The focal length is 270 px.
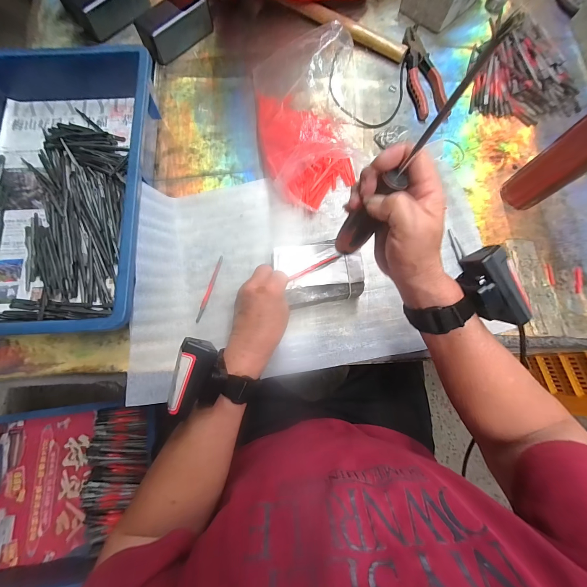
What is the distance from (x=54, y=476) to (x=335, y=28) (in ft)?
3.073

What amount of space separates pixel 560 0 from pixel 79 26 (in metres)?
0.967

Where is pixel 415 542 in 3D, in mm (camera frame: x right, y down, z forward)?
(80, 165, 179)

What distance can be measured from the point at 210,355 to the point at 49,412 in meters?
0.575

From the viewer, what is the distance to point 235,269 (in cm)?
41.4

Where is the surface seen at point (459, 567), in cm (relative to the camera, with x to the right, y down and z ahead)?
(9.9, 16.3, 16.1)

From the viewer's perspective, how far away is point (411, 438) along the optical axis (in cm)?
39.7

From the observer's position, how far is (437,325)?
9.72 inches

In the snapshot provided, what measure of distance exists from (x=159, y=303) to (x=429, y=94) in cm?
58.4

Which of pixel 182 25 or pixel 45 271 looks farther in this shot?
pixel 182 25

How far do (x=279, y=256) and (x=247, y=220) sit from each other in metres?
0.111

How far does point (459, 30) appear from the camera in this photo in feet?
1.803

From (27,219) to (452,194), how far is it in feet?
2.167

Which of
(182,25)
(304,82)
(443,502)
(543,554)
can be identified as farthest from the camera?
(182,25)

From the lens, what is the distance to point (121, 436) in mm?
517

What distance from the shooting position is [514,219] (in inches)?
17.29

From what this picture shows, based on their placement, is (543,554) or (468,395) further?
(468,395)

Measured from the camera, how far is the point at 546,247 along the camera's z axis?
426mm

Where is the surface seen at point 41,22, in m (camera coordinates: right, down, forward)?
(-0.474, -0.509, 0.509)

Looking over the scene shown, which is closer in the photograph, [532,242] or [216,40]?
[532,242]

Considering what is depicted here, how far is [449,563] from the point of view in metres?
0.164

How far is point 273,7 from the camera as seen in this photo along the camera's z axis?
52.5 centimetres

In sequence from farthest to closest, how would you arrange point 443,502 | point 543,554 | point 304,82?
1. point 304,82
2. point 443,502
3. point 543,554
